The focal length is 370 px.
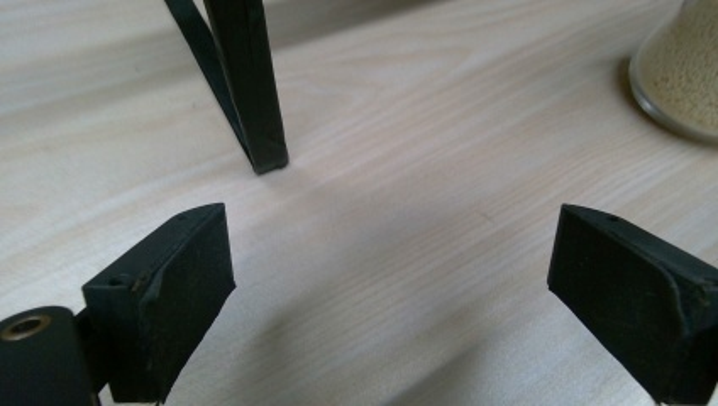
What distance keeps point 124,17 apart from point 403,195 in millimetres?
203

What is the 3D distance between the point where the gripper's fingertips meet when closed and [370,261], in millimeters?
47

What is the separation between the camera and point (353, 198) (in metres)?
0.17

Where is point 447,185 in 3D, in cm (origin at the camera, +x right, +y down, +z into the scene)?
(4.3, -0.9, 18.0)

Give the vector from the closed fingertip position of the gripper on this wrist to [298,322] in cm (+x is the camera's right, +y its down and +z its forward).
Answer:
(-3.3, 3.9, 2.9)

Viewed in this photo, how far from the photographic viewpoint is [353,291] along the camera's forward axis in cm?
15.0

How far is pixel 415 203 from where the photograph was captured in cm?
17.3

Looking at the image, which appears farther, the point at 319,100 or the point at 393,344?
the point at 319,100

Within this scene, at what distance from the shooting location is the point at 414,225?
167mm

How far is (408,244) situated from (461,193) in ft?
0.13

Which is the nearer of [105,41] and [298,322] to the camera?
[298,322]

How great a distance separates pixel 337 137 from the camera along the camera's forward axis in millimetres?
189

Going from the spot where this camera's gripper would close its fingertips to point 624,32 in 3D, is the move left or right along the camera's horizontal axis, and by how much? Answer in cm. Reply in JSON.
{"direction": "right", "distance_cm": 17.8}

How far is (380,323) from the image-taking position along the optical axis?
5.67 inches

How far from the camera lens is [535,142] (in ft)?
0.65

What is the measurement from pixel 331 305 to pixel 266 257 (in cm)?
3.4

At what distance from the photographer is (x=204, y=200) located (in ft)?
0.54

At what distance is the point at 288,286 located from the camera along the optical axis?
149 millimetres

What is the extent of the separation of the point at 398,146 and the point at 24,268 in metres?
0.17

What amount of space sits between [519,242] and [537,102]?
0.10m

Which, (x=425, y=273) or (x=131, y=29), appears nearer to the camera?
(x=425, y=273)

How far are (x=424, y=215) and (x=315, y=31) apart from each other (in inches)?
5.62

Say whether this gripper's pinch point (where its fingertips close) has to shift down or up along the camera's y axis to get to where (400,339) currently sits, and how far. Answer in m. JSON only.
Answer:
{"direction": "down", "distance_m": 0.045}

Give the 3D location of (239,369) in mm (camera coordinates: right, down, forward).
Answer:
(-43, 60, 132)

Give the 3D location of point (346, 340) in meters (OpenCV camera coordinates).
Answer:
(-0.005, 0.053, 0.140)
